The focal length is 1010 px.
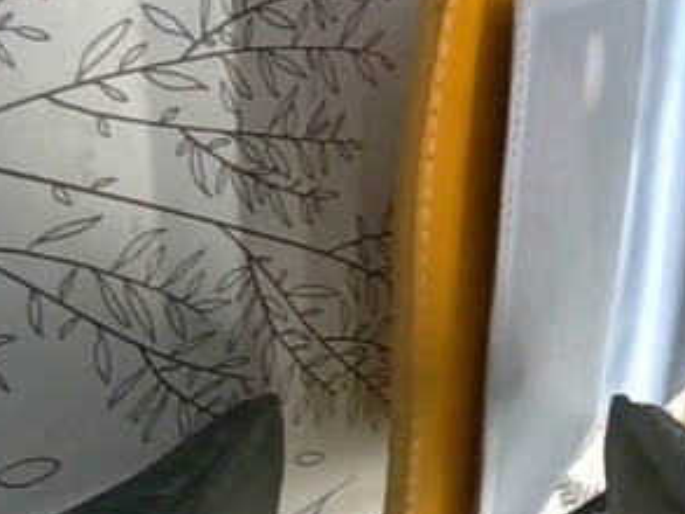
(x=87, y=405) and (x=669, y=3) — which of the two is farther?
(x=669, y=3)

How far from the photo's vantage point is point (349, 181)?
0.498 ft

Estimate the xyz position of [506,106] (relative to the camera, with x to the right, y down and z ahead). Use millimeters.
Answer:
(21, -20, 130)

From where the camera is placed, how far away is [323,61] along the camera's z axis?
142 mm

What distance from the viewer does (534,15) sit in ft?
0.411

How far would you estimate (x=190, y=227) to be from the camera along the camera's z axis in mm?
136

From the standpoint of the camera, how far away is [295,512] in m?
0.163

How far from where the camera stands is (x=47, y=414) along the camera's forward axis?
0.427ft

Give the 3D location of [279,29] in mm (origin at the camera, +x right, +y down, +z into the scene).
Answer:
(-8, -30, 136)

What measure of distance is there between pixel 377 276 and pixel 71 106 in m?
0.058

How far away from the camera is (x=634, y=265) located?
7.41 inches

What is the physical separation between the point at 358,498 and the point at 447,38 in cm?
8.8

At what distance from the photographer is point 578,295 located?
0.164 m

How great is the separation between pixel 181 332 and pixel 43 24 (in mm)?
44

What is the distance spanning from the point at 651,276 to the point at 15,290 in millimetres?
121

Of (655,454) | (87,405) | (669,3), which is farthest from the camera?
(669,3)

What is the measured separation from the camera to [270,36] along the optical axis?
0.444 ft

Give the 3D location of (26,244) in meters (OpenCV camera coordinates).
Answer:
(-0.036, -0.001, 0.122)

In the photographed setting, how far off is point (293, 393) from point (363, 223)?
2.8 cm

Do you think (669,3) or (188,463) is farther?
(669,3)

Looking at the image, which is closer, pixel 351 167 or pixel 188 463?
pixel 188 463

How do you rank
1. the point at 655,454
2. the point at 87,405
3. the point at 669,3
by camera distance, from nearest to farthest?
the point at 655,454, the point at 87,405, the point at 669,3
